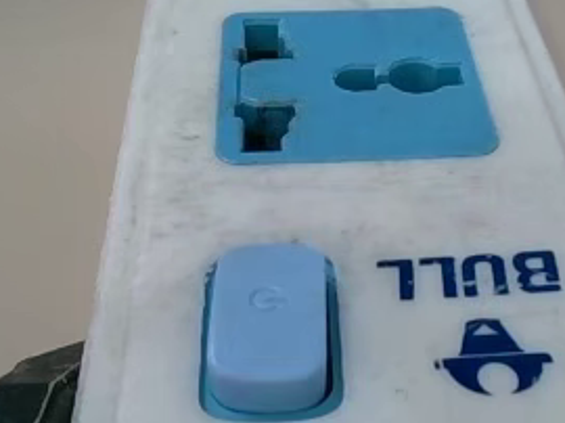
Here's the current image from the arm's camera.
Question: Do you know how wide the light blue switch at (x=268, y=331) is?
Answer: 10 mm

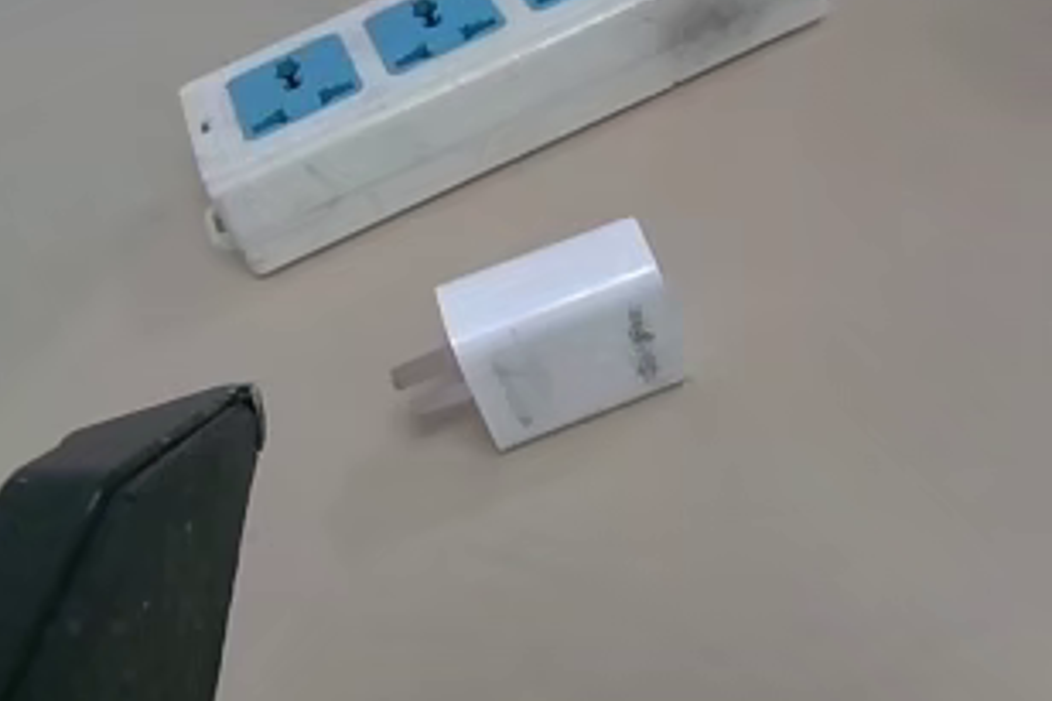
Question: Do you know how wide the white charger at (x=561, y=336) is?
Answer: 40 mm

